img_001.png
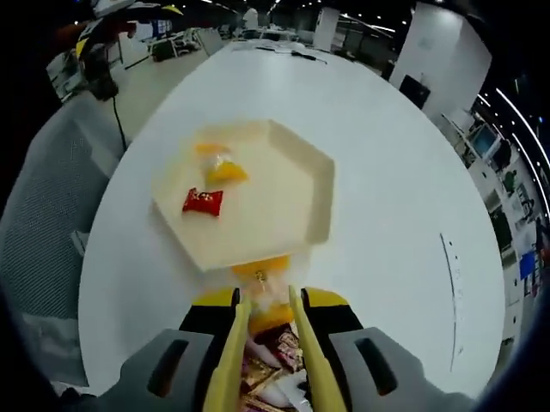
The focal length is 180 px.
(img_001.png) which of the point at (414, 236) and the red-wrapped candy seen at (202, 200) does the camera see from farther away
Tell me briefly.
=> Farther: the point at (414, 236)
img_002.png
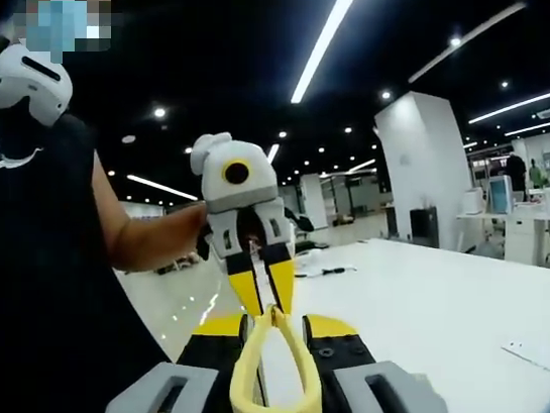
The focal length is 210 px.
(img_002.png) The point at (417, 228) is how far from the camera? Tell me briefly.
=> Depth: 241 centimeters.
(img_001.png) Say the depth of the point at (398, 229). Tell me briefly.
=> 22 centimeters or so.
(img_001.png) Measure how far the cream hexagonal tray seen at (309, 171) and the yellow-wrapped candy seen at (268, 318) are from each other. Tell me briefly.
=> roughly 18 centimeters
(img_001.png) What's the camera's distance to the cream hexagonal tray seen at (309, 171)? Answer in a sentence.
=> The cream hexagonal tray seen at (309, 171) sits about 24 centimeters away.
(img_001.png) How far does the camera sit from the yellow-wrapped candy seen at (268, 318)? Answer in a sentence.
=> The depth is 13 centimeters.
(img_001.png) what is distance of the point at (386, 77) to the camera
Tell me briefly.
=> Looks like 206 centimeters.
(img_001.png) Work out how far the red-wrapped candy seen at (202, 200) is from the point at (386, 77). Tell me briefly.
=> ~362 centimeters
